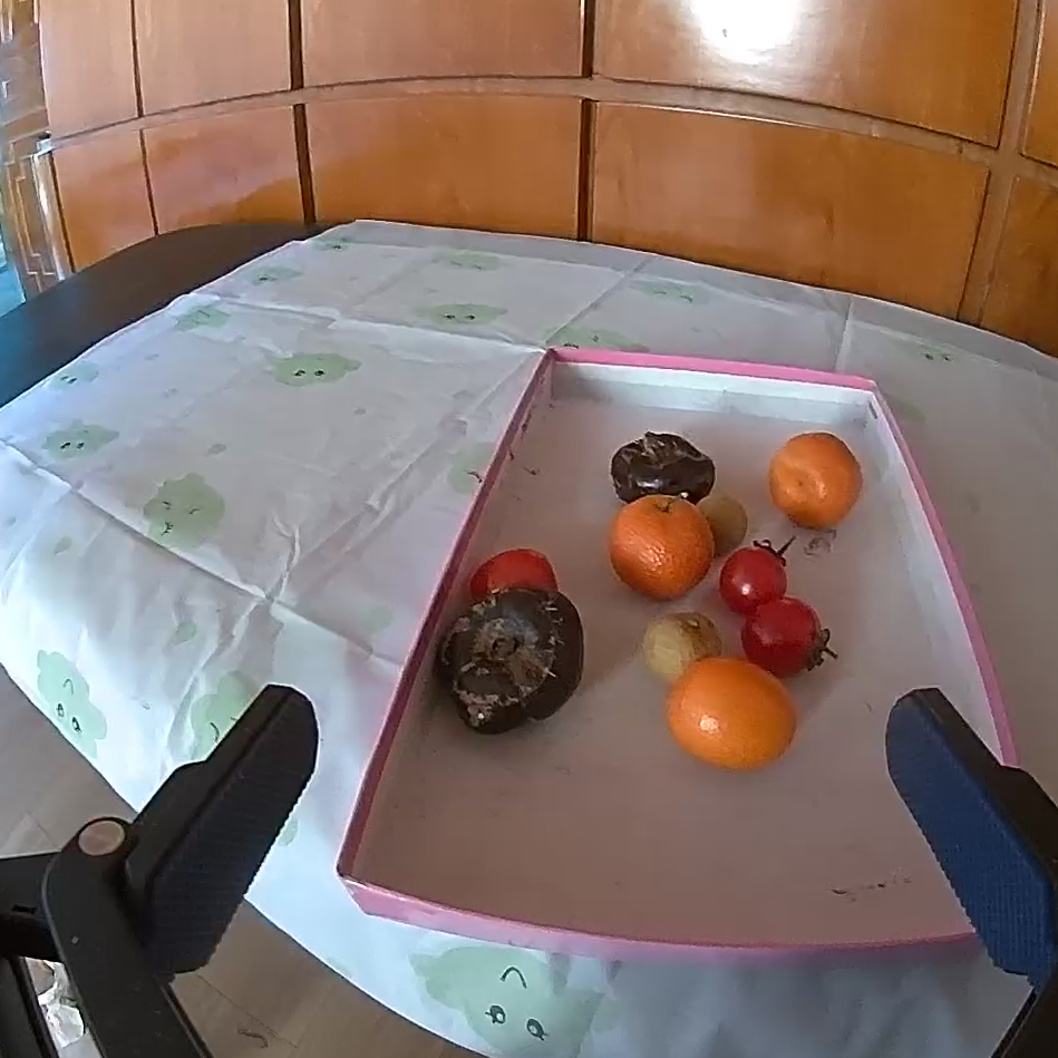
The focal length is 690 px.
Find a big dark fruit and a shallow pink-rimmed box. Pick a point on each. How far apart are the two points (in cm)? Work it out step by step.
Big dark fruit: pixel (508, 659), depth ~ 20.5 cm
Shallow pink-rimmed box: pixel (571, 835), depth ~ 18.3 cm
Offset across the image ~ 5.3 cm
Depth offset = 20.5 - 18.3 = 2.2 cm
Total distance = sqrt(offset across the image**2 + depth offset**2) = sqrt(5.3**2 + 2.2**2) = 5.7 cm
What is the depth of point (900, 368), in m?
0.448
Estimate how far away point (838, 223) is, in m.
0.556
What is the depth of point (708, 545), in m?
0.253
